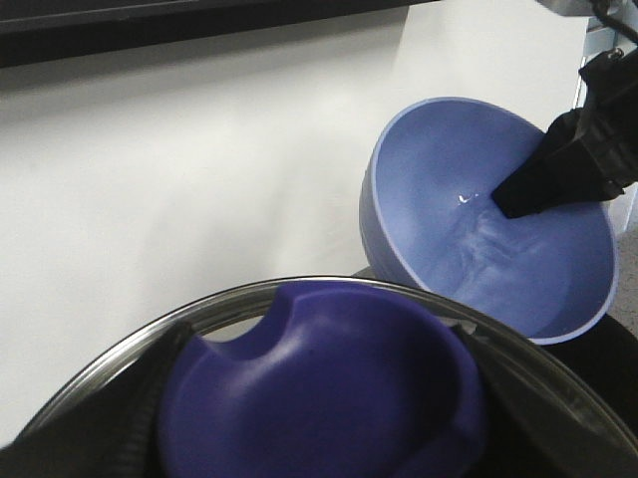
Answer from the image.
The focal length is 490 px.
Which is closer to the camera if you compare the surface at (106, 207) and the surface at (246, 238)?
the surface at (106, 207)

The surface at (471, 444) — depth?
0.084 metres

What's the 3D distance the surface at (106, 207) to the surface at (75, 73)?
0.101 metres

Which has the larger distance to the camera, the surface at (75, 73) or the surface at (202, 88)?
the surface at (202, 88)

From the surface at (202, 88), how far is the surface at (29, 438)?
0.358 metres

